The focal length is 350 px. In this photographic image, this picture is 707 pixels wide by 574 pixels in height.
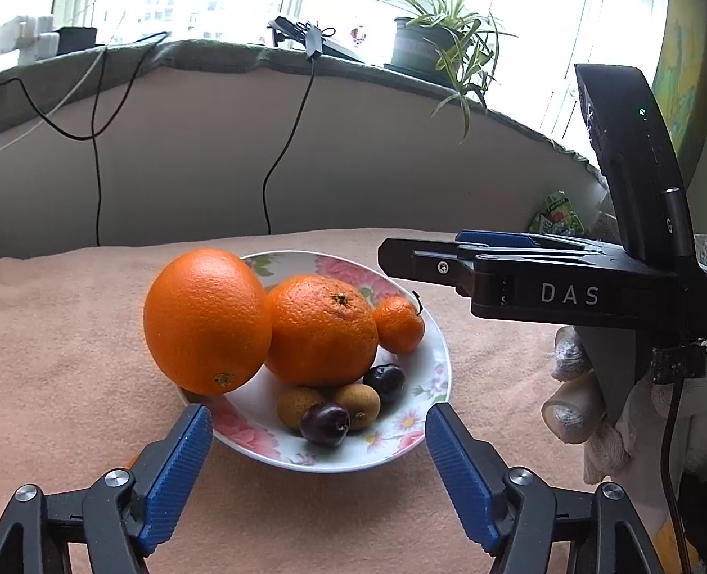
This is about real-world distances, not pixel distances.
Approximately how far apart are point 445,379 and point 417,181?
1.448ft

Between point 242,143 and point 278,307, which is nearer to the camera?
point 278,307

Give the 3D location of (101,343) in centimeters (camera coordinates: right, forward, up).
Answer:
(-17.3, 19.0, -3.6)

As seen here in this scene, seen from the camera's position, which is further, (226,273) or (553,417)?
(226,273)

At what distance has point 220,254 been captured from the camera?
16.3 centimetres

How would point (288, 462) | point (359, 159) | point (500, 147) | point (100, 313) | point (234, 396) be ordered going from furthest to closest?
point (500, 147), point (359, 159), point (100, 313), point (234, 396), point (288, 462)

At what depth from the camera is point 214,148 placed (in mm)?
387

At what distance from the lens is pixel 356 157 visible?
0.494m

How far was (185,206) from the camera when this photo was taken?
1.354ft

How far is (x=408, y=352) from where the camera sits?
23.6 centimetres

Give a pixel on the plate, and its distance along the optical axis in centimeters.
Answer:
(433, 387), 20.7 centimeters

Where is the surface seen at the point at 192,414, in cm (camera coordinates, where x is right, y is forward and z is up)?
(-5.1, 9.6, -4.0)

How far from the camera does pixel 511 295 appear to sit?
100 millimetres

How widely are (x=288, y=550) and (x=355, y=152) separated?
48.8 centimetres

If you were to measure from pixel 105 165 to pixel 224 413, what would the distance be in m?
0.360

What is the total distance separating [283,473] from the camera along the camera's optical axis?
163 mm

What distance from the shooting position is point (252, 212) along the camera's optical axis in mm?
468

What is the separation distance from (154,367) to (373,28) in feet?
4.247
